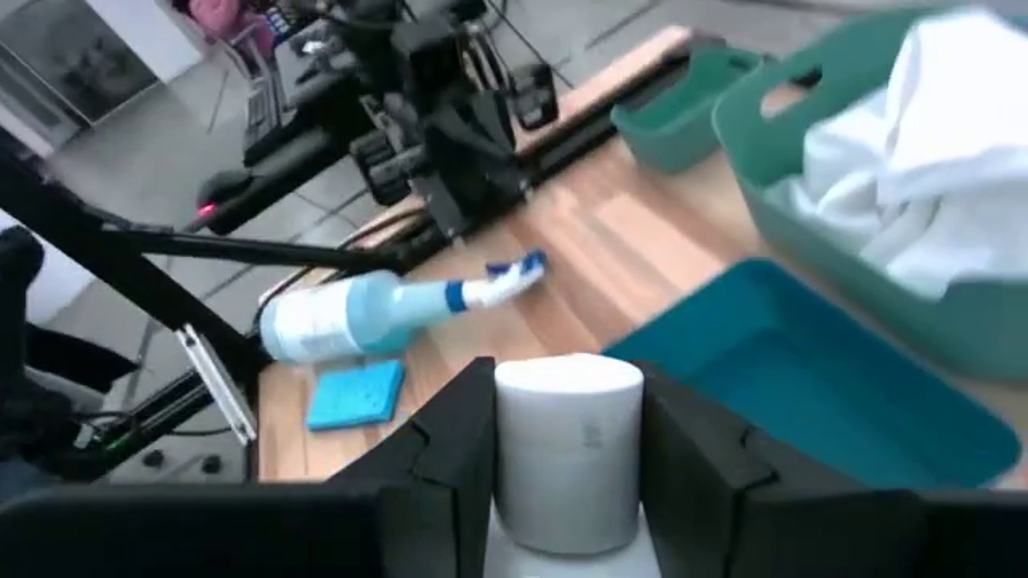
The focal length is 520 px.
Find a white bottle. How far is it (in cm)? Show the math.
Pixel: (569, 395)
Endpoints: (498, 453), (638, 453)
Size in the image = 638 - 498 = 140 px
Actual size ≈ 2.2 cm
Distance = focal length * actual size / size in the image = 520 * 2.2 / 140 = 8.2 cm
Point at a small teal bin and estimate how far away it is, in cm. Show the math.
Pixel: (715, 71)
Endpoints: (633, 151), (762, 58)
Size in the image = sqrt((762 - 633)^2 + (151 - 58)^2) = 159 px
Actual size ≈ 16.8 cm
Distance = focal length * actual size / size in the image = 520 * 16.8 / 159 = 54.9 cm
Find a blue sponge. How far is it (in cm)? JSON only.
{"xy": [355, 398], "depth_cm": 53.0}
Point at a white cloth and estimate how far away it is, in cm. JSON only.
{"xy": [911, 185], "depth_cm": 33.2}
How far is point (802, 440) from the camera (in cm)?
34.0
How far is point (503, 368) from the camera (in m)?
0.092
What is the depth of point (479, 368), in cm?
9.9
